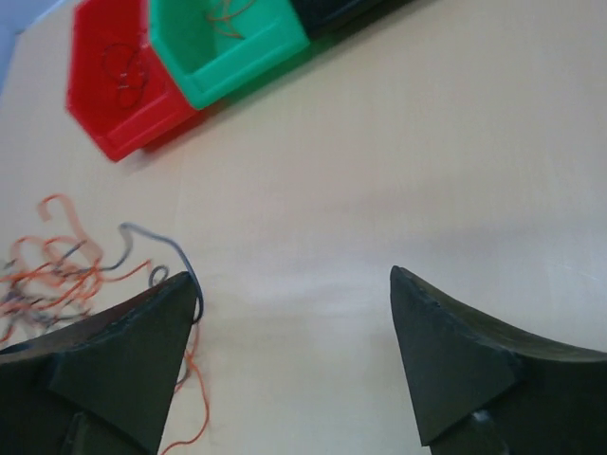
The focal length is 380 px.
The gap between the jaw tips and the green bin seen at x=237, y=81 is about 23.3 centimeters.
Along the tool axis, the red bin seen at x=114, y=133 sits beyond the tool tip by 23.0 centimeters.
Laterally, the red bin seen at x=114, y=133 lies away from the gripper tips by 18.3 centimeters left.
